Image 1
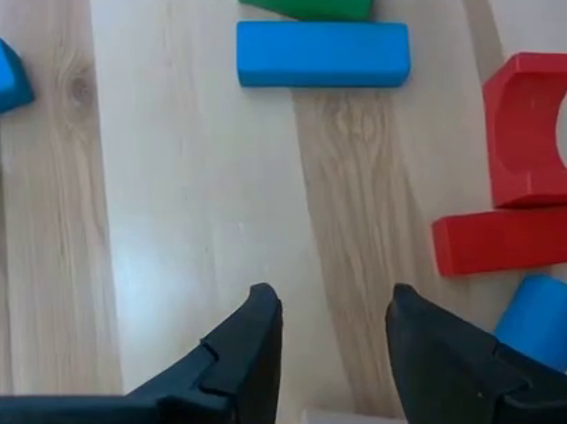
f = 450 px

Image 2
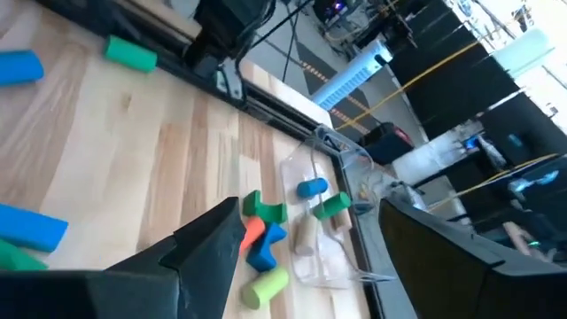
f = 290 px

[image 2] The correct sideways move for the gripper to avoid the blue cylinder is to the right.
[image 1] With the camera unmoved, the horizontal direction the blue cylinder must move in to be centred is left.
